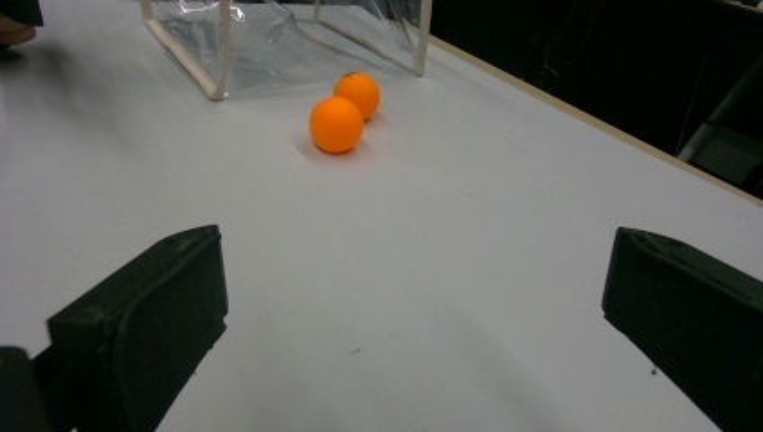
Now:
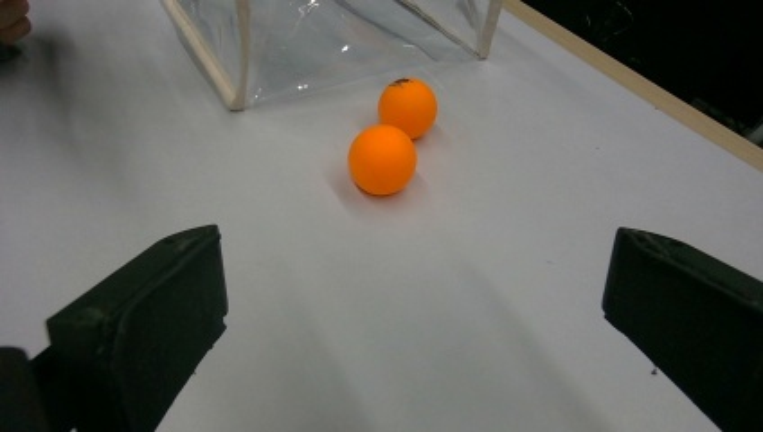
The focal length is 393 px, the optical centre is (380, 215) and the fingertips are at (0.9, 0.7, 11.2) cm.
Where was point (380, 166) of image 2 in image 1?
[334, 124]
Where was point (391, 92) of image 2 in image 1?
[343, 81]
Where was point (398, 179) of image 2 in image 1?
[350, 137]
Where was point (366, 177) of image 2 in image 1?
[323, 134]
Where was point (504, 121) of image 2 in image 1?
[437, 113]
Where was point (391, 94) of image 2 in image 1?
[343, 82]
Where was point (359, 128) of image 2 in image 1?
[317, 101]
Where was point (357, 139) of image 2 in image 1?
[316, 107]
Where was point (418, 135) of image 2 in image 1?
[366, 118]
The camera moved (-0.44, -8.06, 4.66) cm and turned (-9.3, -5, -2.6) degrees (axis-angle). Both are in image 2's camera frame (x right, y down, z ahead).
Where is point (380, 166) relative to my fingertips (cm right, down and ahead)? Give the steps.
In image 1: (334, 124)
Lens distortion: small
Corrected for the turn = (334, 124) rotated by (9.3, 5, 2.6) degrees = (373, 53)
Disparity in y = 53 - 166 = -113 px
Pixels from centre = 53 - 215 = -162 px
Depth = (focal length · move down - pixels from centre · move ahead) / disparity = (393 · (-8.06) - (-162) · 4.66) / (-113) = (-3167.58 - (-754.92)) / (-113) = -2412.66 / (-113) = 21.4 cm
Right of the camera = (x - centre x) · depth / focal length = (380 - 380) · 21.4 / 393 = 0.0 cm
Down from the camera = (y - centre y) · depth / focal length = (166 - 215) · 21.4 / 393 = -2.7 cm
From the fingertips = (right, down, depth) - fingertips = (0.0, -2.7, 21.4) - (0.9, 0.7, 11.2) = (-0.9, -3.4, 10.2) cm
Between the fingers? no
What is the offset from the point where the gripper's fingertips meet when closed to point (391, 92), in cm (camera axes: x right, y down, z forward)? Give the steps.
In image 1: (343, 81)
Lens distortion: small
Corrected for the turn = (343, 81) rotated by (9.3, 5, 2.6) degrees = (384, 5)
Disparity in y = 5 - 92 = -87 px
Pixels from centre = 5 - 215 = -210 px
Depth = (focal length · move down - pixels from centre · move ahead) / disparity = (393 · (-8.06) - (-210) · 4.66) / (-87) = (-3167.58 - (-978.6)) / (-87) = -2188.98 / (-87) = 25.2 cm
Right of the camera = (x - centre x) · depth / focal length = (391 - 380) · 25.2 / 393 = 0.7 cm
Down from the camera = (y - centre y) · depth / focal length = (92 - 215) · 25.2 / 393 = -7.9 cm
From the fingertips = (right, down, depth) - fingertips = (0.7, -7.9, 25.2) - (0.9, 0.7, 11.2) = (-0.2, -8.6, 14.0) cm
Between the fingers? no
